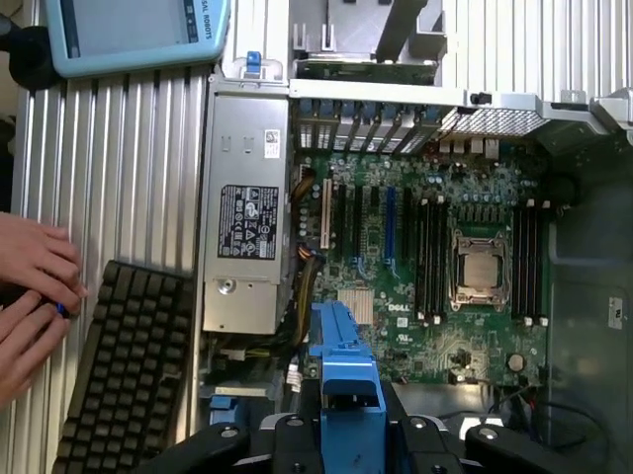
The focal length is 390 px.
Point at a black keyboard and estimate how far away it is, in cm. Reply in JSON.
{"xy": [133, 365], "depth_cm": 47.1}
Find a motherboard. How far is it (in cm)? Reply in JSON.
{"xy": [431, 239], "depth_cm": 48.9}
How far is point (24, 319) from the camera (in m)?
0.432
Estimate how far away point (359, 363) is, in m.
0.117
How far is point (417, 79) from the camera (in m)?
0.469
